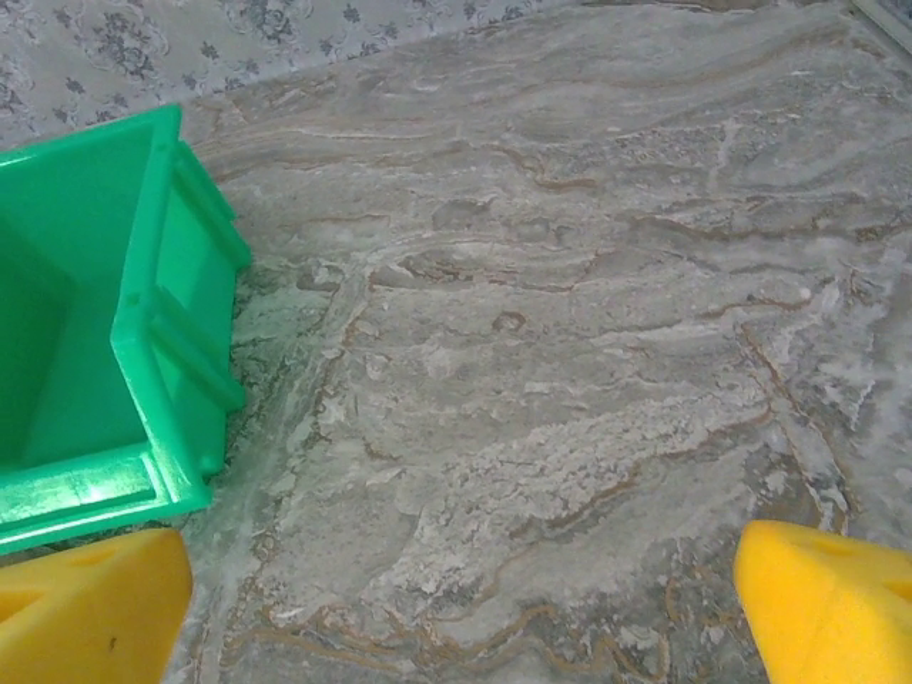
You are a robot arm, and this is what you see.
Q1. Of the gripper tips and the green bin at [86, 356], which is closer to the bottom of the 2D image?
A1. the gripper tips

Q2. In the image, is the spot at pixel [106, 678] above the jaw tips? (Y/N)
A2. N

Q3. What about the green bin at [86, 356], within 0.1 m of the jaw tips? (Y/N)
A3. N

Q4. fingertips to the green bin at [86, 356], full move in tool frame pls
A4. 0.192 m left / 0.056 m down / 0.186 m forward

